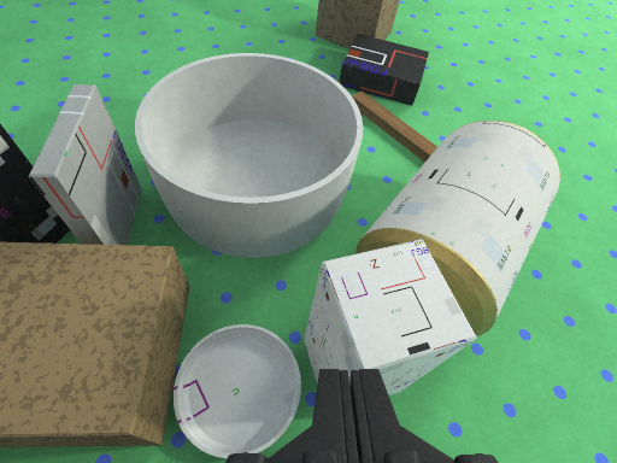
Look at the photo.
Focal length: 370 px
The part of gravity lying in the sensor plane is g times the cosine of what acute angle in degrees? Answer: 56
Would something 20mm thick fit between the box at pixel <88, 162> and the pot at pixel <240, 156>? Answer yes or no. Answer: No.
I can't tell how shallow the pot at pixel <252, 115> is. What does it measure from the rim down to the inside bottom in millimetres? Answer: 51
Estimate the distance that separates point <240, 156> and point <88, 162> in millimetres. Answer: 107
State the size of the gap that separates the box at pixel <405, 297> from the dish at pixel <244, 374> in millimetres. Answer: 8
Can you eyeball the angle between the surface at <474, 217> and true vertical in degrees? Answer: 86
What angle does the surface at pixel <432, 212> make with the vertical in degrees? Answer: 68
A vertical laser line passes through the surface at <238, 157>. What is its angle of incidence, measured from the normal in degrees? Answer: 0
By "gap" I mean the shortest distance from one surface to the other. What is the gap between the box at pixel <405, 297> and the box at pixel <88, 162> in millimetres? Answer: 114
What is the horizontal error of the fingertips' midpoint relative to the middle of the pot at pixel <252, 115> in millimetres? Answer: 160
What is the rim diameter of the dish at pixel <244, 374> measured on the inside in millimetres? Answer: 57
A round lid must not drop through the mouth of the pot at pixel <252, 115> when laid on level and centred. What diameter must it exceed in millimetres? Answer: 122
